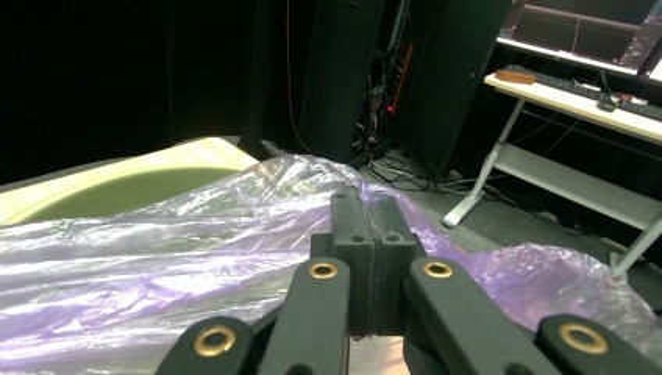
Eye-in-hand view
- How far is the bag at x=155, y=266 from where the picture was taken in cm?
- 15.5 cm.
